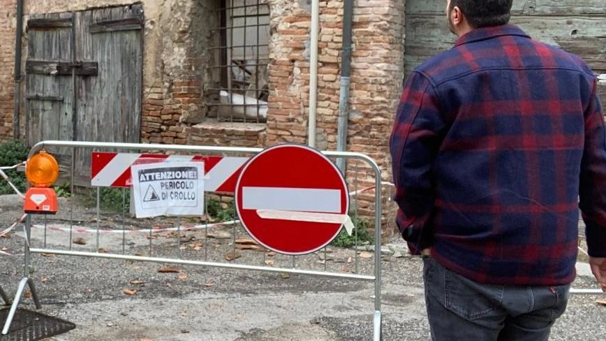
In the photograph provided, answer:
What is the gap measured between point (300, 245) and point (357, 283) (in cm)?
180

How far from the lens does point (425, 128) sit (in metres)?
2.14

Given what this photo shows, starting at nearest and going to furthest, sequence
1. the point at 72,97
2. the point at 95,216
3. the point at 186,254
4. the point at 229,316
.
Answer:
the point at 229,316
the point at 186,254
the point at 95,216
the point at 72,97

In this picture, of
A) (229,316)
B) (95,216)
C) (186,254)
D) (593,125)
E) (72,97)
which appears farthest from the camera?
(72,97)

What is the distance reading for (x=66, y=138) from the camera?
34.4 ft

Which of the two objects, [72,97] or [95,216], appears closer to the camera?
[95,216]

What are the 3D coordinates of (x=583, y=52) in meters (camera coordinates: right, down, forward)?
(2.75, -1.16, 6.85)

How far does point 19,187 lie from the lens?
10438 millimetres

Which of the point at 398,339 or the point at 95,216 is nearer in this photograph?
the point at 398,339

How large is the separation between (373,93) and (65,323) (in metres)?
4.03

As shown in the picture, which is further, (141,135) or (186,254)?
(141,135)

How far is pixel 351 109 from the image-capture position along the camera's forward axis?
752cm

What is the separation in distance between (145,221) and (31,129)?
19.4 feet

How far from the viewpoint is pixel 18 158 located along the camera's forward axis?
426 inches

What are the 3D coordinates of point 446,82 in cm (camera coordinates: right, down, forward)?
(43, -26, 211)

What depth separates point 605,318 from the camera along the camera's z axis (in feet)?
16.6

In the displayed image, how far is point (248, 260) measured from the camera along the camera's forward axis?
21.4ft

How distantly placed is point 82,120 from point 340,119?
4508 mm

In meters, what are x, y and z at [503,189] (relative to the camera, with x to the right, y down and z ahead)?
(0.60, 0.06, 2.09)

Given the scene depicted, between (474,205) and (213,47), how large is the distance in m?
7.68

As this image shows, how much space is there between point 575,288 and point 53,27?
8.25 meters

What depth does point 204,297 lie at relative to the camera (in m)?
5.37

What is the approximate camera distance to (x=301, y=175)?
4.17 metres
